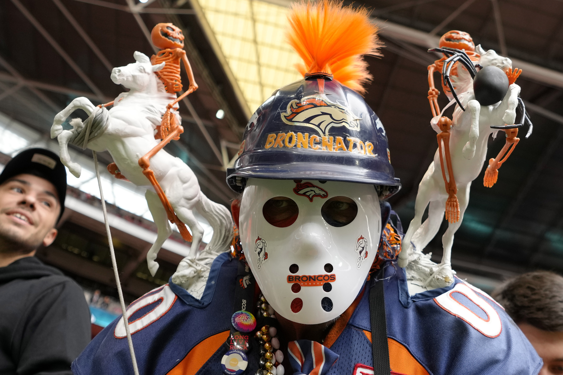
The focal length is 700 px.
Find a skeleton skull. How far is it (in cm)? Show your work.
Position in the image: (457, 40)
Opposite edges: (440, 38), (474, 43)
Span in pixels = √((474 - 440)² + (43 - 38)²) = 34 px
True span ≈ 5.3 cm
Distance from the camera = focal length × true span / span in pixels = 700 × 5.3 / 34 = 109.1 cm
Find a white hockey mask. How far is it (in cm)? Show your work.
Position in the image: (309, 243)
Opposite edges: (294, 180), (327, 321)
Span in pixels = √((327 - 294)² + (321 - 180)²) = 145 px
True span ≈ 21.2 cm
Distance from the camera = focal length × true span / span in pixels = 700 × 21.2 / 145 = 102.3 cm
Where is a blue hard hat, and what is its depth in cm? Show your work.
Position in the image: (314, 139)
Opposite edges: (244, 136), (385, 141)
Span in pixels = √((385 - 244)² + (141 - 136)²) = 141 px
True span ≈ 21.4 cm
Distance from the camera = focal length × true span / span in pixels = 700 × 21.4 / 141 = 106.2 cm
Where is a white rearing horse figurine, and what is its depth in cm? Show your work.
Position in the image: (464, 173)
Opposite edges: (415, 280), (498, 55)
Span in pixels = √((498 - 415)² + (280 - 55)²) = 240 px
True span ≈ 34.9 cm
Distance from the camera = focal length × true span / span in pixels = 700 × 34.9 / 240 = 101.8 cm
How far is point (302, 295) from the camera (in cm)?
99.0
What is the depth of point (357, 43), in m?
1.146
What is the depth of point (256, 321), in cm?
113.0
